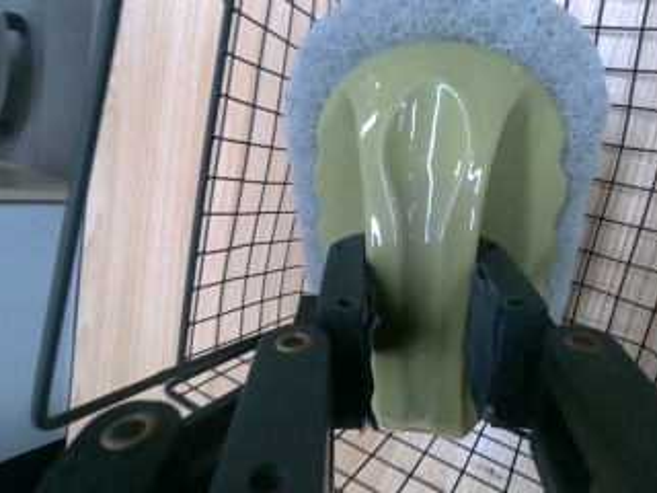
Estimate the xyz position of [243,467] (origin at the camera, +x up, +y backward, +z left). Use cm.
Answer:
(-2.5, -5.2, 1.0)

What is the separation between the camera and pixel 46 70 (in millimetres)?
1444

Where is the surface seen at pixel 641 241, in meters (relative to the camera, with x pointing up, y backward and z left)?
(0.002, -0.148, -0.111)

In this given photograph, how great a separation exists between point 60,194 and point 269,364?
1336 millimetres

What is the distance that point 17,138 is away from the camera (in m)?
1.561

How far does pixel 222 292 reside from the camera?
0.248 meters

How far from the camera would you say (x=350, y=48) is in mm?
102

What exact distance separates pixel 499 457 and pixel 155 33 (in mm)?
294

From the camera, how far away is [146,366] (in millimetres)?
311

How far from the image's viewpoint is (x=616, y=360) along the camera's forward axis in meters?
0.064

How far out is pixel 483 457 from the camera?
187 mm

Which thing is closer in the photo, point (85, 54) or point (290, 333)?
point (290, 333)

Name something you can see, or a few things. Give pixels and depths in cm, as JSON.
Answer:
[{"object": "basket", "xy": [651, 155], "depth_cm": 14.4}]

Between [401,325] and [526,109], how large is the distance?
56 mm

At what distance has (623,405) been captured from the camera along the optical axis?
0.055 m

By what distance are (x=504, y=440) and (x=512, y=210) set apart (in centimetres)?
11.7

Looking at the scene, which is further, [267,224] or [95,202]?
[95,202]

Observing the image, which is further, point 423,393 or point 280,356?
point 423,393
